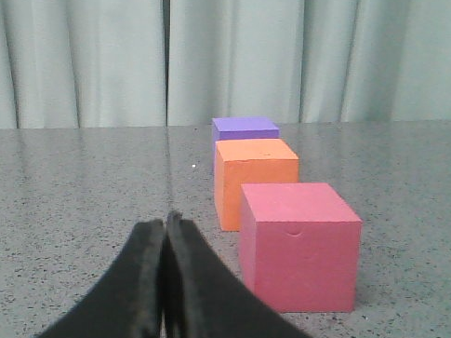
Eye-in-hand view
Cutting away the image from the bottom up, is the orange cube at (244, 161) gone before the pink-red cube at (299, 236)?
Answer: no
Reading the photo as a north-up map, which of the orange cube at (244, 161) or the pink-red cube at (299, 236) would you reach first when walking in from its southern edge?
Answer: the pink-red cube
